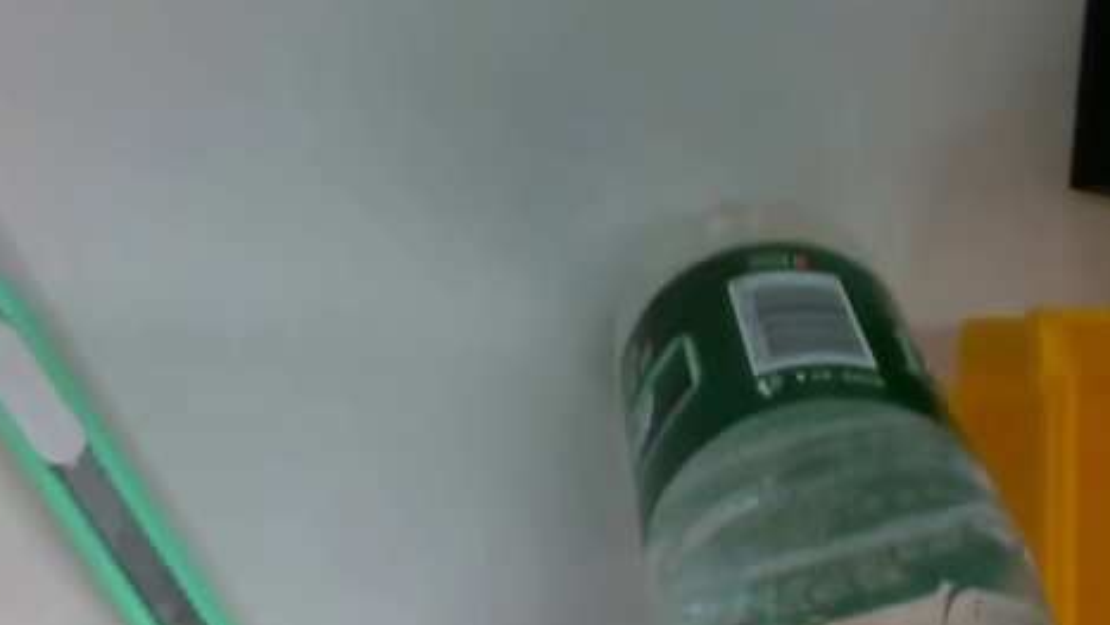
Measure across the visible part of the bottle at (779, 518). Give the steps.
True size ≈ 5.6 cm
Opposite edges: (646, 539), (991, 486)
Apparent size = √((991 - 646)² + (539 - 486)²) = 349 px
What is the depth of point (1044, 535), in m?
0.28
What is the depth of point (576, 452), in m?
0.31
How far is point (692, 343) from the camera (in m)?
0.26
